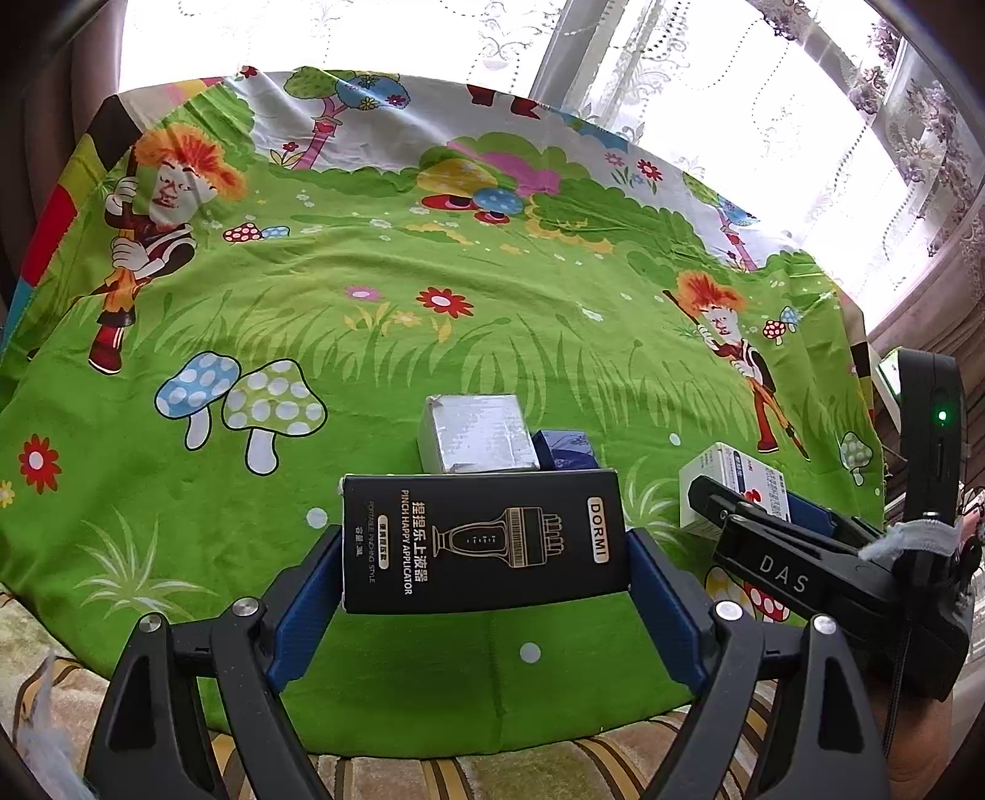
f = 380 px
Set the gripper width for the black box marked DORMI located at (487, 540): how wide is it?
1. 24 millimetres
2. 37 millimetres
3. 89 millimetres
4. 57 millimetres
2
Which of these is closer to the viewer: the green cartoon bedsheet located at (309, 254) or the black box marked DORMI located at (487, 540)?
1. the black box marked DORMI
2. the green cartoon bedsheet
1
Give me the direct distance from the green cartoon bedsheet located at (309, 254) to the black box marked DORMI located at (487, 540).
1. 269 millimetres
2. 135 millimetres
1
